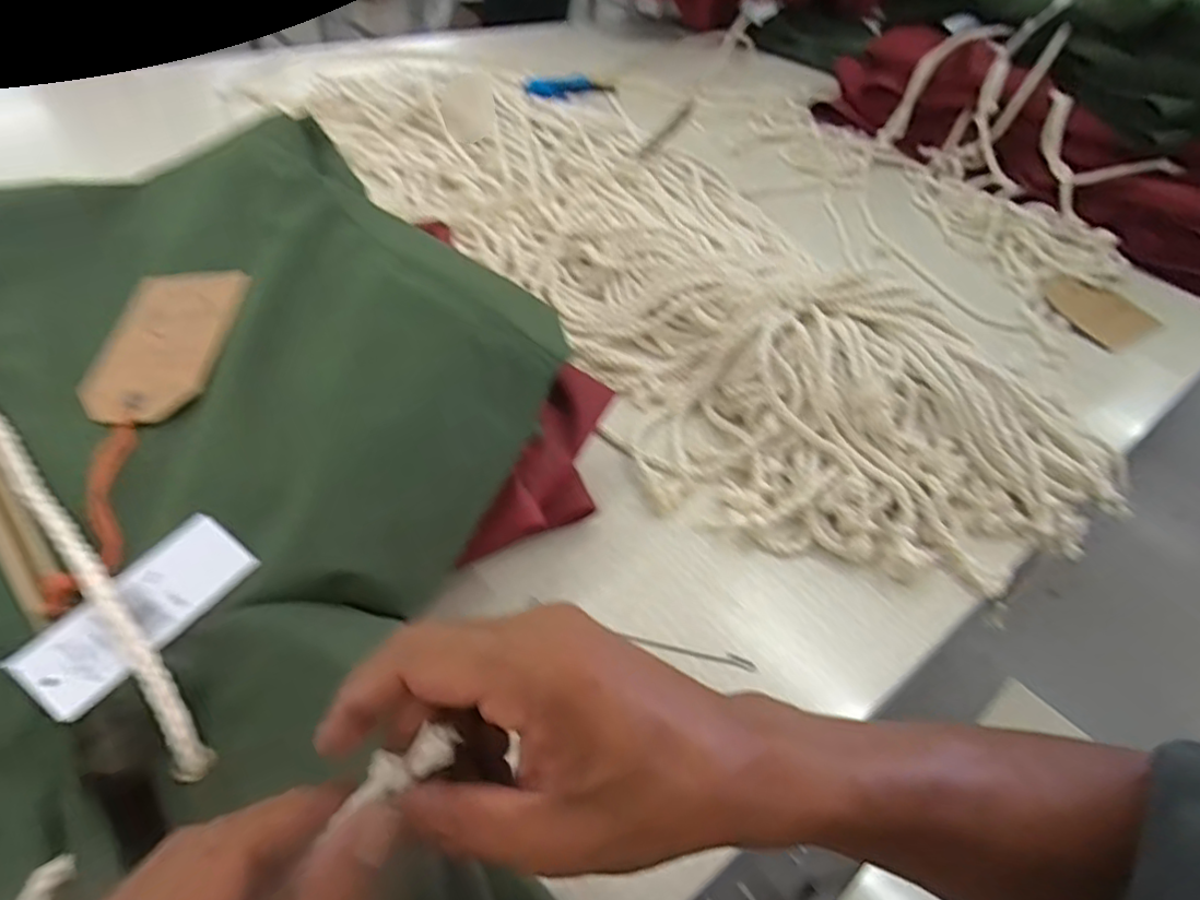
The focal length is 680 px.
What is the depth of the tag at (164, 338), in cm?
35.1
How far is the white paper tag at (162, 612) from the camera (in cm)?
27.1
